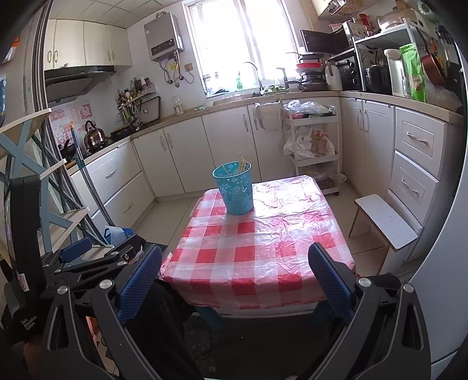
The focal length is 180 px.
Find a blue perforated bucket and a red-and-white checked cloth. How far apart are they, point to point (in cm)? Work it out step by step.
Blue perforated bucket: at (234, 188), depth ≈ 57.8 cm
Red-and-white checked cloth: at (249, 260), depth ≈ 45.2 cm
Gap in the image plane ≈ 19.9 cm
Depth gap = 57.8 - 45.2 = 12.6 cm
Straight-line distance = sqrt(gap in the image plane^2 + depth gap^2) = sqrt(19.9^2 + 12.6^2) = 23.6 cm
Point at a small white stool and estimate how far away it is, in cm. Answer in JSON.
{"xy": [384, 218], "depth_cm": 61.8}
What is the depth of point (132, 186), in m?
1.48
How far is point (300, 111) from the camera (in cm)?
98.8
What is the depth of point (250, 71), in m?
1.57
